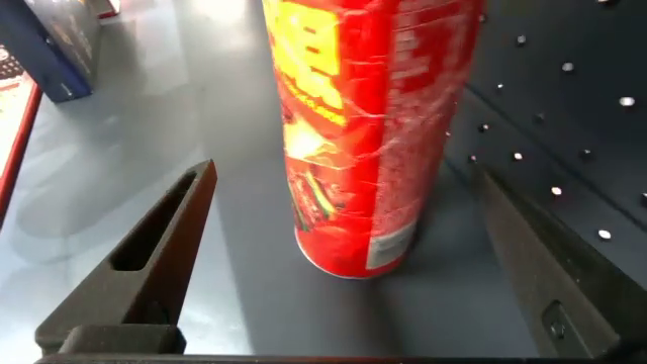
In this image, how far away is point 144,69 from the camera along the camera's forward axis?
31.5 cm

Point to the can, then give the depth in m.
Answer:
[370,130], 0.099 m

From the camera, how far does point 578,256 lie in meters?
0.08

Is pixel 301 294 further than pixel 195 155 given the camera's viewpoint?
No

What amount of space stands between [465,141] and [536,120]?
5.1 centimetres

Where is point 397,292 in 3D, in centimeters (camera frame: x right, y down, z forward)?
(3.7, 5.4, 16.0)

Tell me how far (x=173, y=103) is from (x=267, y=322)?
20.2 cm

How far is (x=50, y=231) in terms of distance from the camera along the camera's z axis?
19.3 cm

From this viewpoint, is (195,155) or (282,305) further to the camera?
(195,155)

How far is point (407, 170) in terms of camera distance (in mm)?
116

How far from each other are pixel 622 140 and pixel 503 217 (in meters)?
0.05

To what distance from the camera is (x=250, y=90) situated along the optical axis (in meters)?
0.28

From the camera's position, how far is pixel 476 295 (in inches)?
6.23

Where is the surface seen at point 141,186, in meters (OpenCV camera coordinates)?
(-0.116, 0.004, 0.212)

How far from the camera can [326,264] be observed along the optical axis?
0.16 meters

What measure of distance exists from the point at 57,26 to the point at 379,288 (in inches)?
13.02

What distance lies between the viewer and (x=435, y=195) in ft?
0.66

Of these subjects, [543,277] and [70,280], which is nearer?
[543,277]
